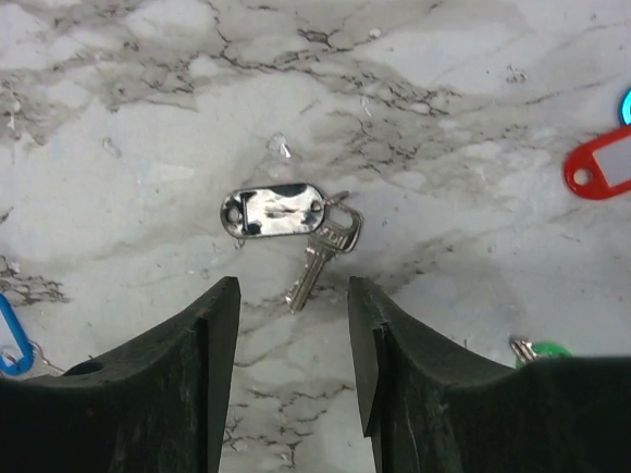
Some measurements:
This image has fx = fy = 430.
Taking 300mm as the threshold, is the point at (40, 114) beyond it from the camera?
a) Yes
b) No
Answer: b
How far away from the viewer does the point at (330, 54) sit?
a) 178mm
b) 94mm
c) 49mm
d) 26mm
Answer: a
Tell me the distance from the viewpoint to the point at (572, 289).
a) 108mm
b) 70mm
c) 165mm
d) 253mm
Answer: c
